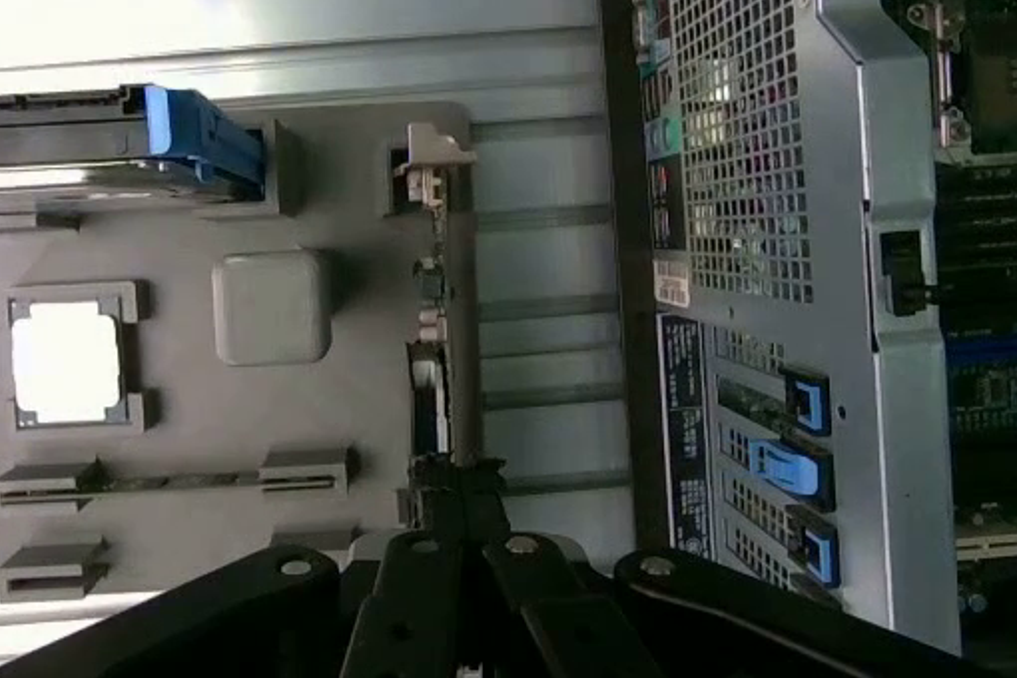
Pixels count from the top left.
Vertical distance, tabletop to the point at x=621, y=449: 0.0 cm
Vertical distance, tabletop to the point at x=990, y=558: 1.6 cm
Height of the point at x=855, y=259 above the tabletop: 16.0 cm
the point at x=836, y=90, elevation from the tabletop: 15.7 cm
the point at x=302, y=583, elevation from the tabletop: 24.9 cm
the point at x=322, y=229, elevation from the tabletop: 0.0 cm
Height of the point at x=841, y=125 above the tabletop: 15.8 cm
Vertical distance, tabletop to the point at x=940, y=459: 16.6 cm
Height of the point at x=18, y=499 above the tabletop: 2.8 cm
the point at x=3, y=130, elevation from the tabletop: 15.3 cm
